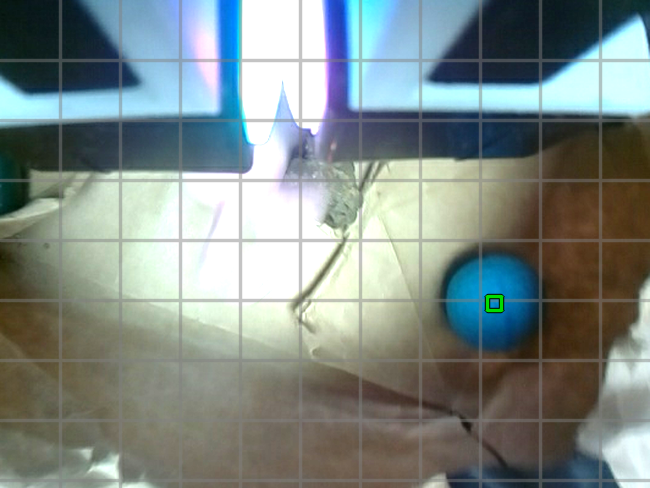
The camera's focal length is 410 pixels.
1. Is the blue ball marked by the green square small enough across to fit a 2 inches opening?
yes
